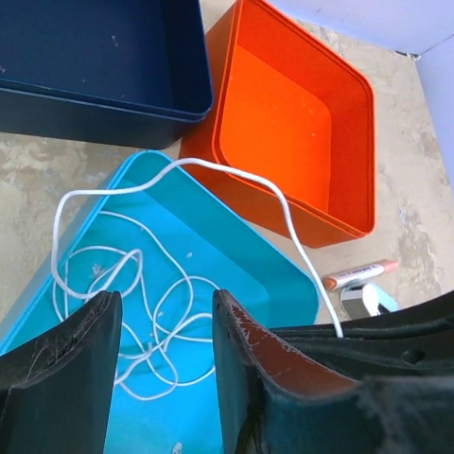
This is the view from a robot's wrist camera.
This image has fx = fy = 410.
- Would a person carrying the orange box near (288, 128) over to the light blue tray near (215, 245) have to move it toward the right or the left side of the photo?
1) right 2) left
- 2
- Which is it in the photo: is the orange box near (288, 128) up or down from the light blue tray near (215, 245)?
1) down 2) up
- 2
